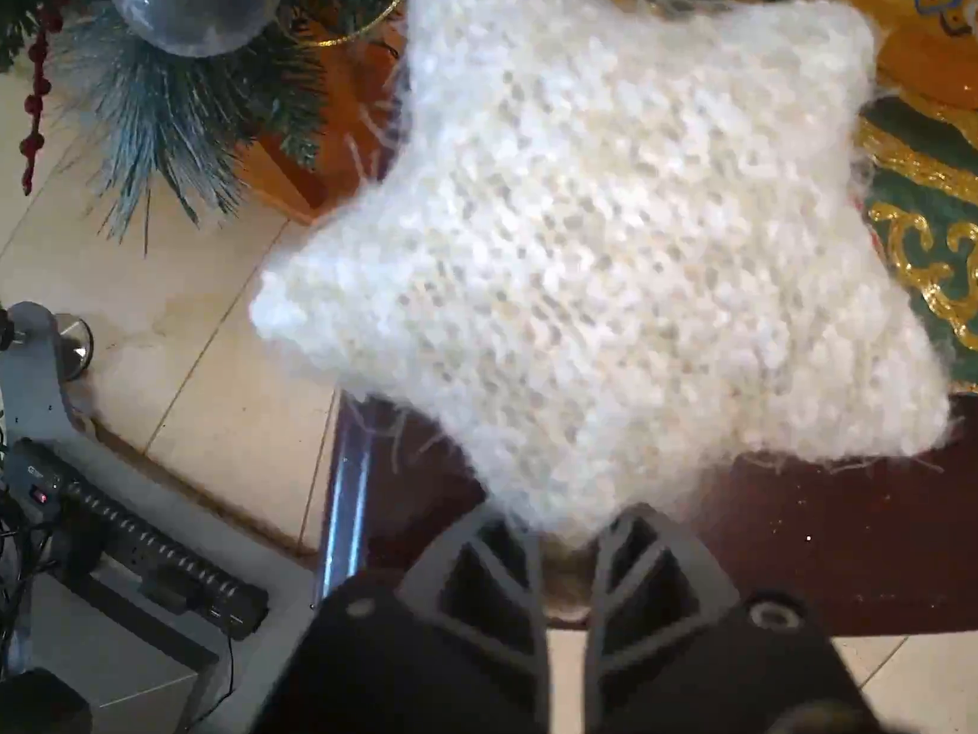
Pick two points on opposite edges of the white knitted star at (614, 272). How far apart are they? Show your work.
Physical span ≈ 8.3 cm
Opposite edges: (569, 541), (658, 13)
Span in pixels = √((658 − 569)² + (541 − 13)²) = 535 px
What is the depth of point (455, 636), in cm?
7.3
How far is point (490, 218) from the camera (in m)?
0.08
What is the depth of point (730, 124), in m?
0.08
